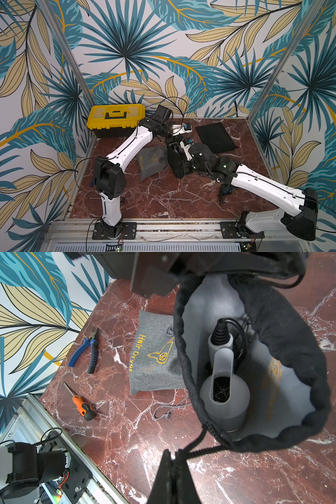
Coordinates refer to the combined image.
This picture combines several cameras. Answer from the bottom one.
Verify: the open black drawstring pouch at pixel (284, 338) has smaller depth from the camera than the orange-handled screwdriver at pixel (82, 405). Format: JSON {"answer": true}
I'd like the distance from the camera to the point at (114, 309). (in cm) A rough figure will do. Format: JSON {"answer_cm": 51}
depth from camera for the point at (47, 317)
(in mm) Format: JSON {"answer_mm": 503}
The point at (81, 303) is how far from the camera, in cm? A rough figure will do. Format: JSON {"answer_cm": 57}
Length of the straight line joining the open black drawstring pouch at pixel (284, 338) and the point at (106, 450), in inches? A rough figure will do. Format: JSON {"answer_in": 16}
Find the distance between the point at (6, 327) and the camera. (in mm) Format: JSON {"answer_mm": 437}
